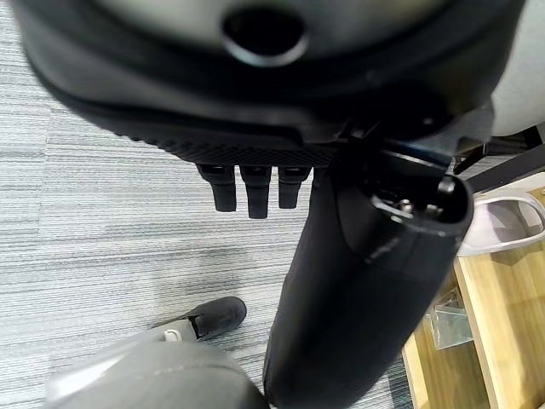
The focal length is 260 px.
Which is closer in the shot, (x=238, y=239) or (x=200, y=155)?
(x=200, y=155)

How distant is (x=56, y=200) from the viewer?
50.0cm

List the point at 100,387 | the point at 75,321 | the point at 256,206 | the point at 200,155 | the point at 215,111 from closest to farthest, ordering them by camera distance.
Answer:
the point at 215,111 < the point at 200,155 < the point at 100,387 < the point at 256,206 < the point at 75,321

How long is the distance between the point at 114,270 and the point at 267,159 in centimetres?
54.8

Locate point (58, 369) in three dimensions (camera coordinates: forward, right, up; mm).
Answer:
(452, -401, -273)

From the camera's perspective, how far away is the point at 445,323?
51.6cm

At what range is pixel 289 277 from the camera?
0.224 feet

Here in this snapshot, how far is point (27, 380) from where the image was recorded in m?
0.436

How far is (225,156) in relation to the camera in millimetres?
75

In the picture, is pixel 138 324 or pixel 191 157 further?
pixel 138 324

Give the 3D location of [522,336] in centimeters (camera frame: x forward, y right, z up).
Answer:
(34.3, 31.9, -16.3)

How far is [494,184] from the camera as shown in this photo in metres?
0.334

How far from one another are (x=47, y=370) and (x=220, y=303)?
312mm

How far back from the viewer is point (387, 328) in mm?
53

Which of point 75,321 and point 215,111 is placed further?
point 75,321

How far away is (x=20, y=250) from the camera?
47.1 centimetres

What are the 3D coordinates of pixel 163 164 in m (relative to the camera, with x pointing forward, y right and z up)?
(0.559, -0.263, 0.110)

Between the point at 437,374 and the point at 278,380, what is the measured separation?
1.973 feet

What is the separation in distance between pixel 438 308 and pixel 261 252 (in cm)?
38.2

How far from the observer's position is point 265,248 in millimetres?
578

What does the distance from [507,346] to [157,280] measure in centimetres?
57.7

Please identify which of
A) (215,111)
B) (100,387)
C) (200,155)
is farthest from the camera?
(100,387)
